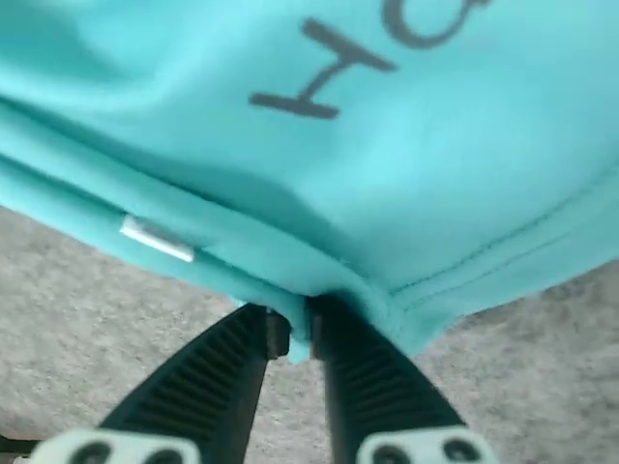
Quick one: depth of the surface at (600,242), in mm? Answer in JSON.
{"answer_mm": 95}

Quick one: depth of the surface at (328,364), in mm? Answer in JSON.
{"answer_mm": 102}

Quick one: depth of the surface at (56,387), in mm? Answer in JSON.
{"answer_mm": 182}

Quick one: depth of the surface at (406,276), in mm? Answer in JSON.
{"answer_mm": 115}

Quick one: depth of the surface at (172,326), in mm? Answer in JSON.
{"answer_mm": 146}

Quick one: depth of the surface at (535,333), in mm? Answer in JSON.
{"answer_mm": 124}

